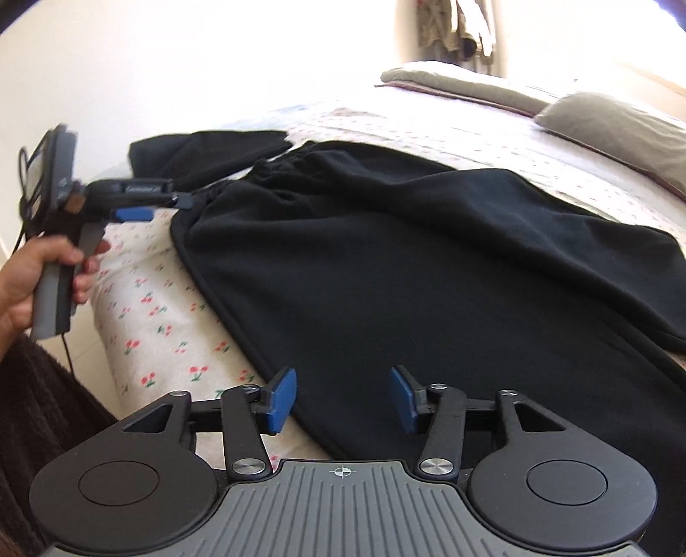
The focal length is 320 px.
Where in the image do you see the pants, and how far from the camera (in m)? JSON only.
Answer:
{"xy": [407, 265], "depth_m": 0.280}

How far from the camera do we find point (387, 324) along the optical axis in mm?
236

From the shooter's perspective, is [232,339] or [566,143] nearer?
[232,339]

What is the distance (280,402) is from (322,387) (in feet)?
0.34

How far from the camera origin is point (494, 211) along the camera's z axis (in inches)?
11.49

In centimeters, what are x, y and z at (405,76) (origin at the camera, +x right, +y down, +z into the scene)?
(26.1, -95.4, 113.2)

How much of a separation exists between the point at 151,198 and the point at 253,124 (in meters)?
0.56

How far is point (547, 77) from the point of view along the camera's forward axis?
61.98 inches

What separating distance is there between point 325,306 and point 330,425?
0.10 meters

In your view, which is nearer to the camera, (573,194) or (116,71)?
(573,194)

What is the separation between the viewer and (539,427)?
69 millimetres

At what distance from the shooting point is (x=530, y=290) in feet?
0.79

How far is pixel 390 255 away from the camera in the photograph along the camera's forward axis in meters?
0.29

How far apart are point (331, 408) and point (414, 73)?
1.41 m

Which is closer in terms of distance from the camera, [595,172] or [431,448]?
[431,448]

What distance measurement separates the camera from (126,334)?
0.24 metres

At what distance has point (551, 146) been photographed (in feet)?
1.91

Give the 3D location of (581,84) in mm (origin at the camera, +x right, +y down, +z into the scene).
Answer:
(787, -707, 665)
